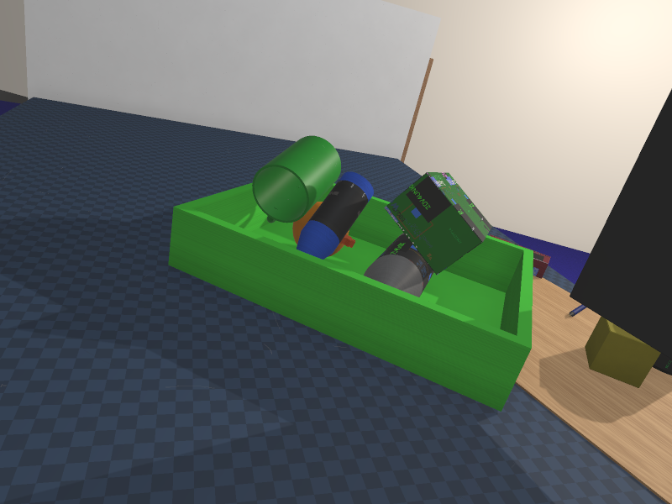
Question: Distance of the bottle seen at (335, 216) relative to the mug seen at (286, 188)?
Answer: 6 inches

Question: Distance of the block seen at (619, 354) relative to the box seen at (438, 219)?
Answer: 10 inches

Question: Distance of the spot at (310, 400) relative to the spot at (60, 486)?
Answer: 7 inches

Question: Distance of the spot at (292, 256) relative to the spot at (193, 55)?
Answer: 37 inches

